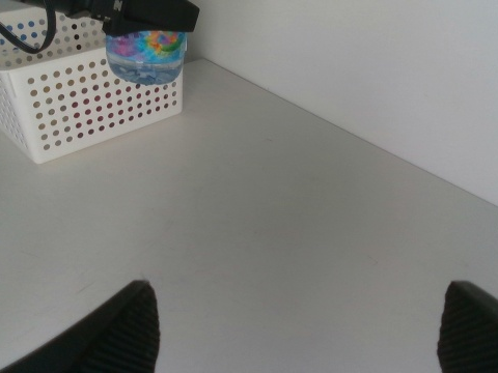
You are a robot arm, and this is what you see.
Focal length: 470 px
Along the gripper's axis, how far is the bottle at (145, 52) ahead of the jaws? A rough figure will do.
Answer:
Approx. 11in.
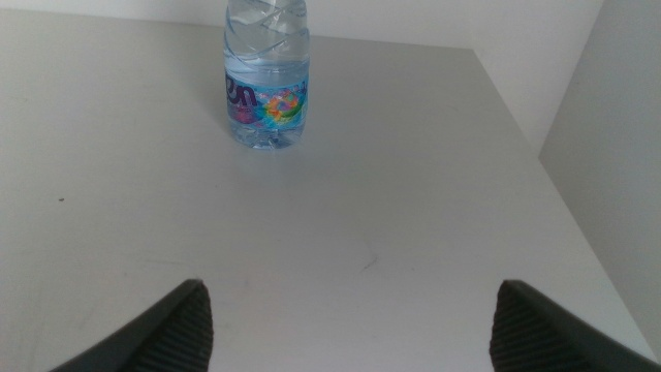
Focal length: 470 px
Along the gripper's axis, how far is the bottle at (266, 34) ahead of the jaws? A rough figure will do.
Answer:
Approx. 9in.
